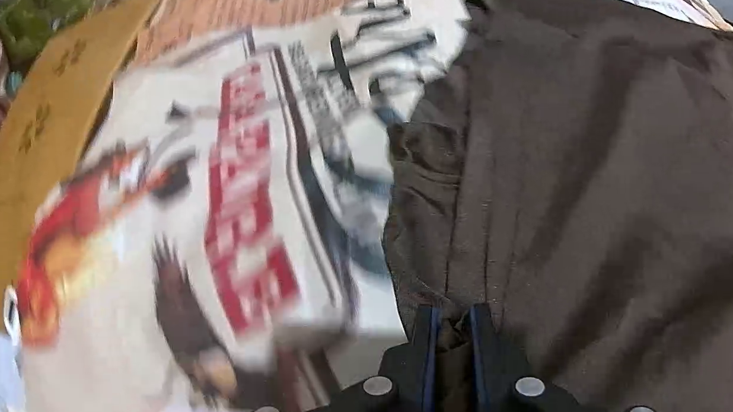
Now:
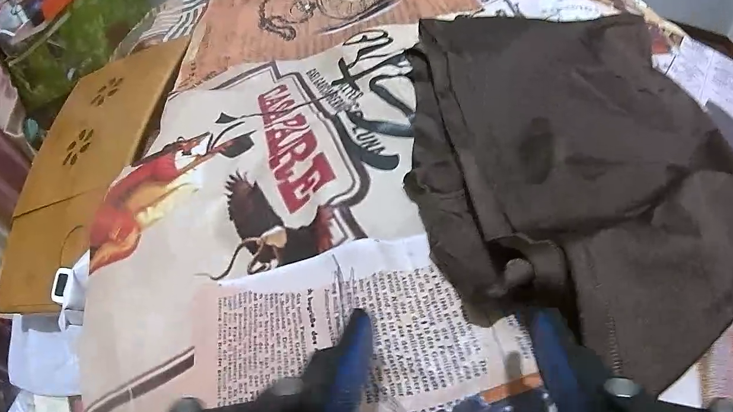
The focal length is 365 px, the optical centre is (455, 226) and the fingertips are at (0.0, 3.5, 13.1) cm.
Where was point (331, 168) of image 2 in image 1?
[295, 277]
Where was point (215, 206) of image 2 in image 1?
[142, 295]
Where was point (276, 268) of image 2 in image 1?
out of view
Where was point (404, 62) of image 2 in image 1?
[425, 55]
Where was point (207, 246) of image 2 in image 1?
[137, 360]
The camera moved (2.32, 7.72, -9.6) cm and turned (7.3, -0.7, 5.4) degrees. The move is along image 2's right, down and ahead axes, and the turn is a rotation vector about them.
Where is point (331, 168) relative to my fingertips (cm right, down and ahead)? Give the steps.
Same point in image 1: (295, 277)
Lens distortion: small
Corrected for the turn = (295, 277) rotated by (-7.3, 0.7, -5.4) degrees = (304, 340)
Shift in y = 340 - 168 = 172 px
Pixels from centre = 340 - 226 = 114 px
Depth = (focal length · move down - pixels from centre · move ahead) / shift = (365 · 7.72 - 114 · (-9.6)) / 172 = (2817.8 - (-1094.4)) / 172 = 3912.2 / 172 = 22.7 cm
Right of the camera ≈ -8.1 cm
Down from the camera ≈ -3.8 cm
Offset = (right, down, depth) - fingertips = (-8.1, -3.8, 22.7) - (0.0, 3.5, 13.1) = (-8.1, -7.3, 9.6) cm
Between the fingers? no
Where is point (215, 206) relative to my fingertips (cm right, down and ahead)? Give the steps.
Same point in image 1: (142, 295)
Lens distortion: too large to triangulate
Depth by eye ≈ 21.5 cm
Right of the camera ≈ -16.7 cm
Down from the camera ≈ -1.4 cm
Offset = (right, down, depth) - fingertips = (-16.7, -1.4, 21.5) - (0.0, 3.5, 13.1) = (-16.7, -4.9, 8.4) cm
Between the fingers? no
